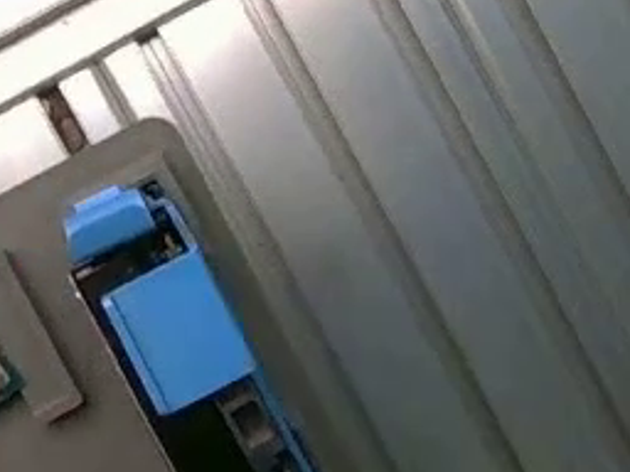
**How far does the point at <264, 207> lie from the point of view of this shot?**
approximately 34.6 centimeters

**How far does the ribbed metal table at <606, 116> lie from the point of view of this shot?**
approximately 36.2 centimeters

**How far does the point at <284, 446> lie from the point of view of this shot?**
approximately 19.5 centimeters

**How far does the point at <468, 192> lie from the point of view of this shot?**
approximately 35.7 centimeters

**How far does the disk at <171, 325> lie from the point of view of this shot?**
approximately 18.4 centimeters

